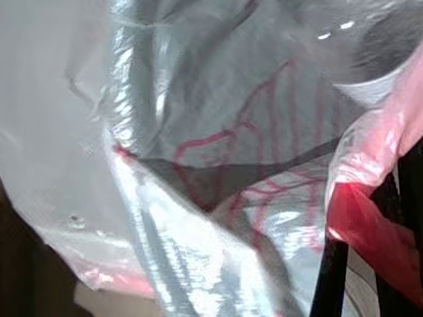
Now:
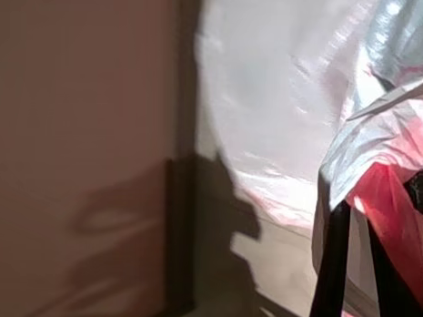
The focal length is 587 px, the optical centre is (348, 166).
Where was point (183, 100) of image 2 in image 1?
hidden
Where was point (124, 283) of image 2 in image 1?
out of view
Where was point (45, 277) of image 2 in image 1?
out of view
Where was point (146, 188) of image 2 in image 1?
out of view
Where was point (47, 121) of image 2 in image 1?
out of view
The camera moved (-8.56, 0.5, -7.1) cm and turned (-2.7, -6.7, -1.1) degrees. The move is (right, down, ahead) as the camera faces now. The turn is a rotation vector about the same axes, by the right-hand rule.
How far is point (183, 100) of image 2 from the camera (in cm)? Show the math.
Match in image 1: hidden, so can't triangulate
Depth ≈ 77.9 cm
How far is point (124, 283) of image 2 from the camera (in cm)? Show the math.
Match in image 1: out of view, so can't triangulate
Depth ≈ 77.7 cm
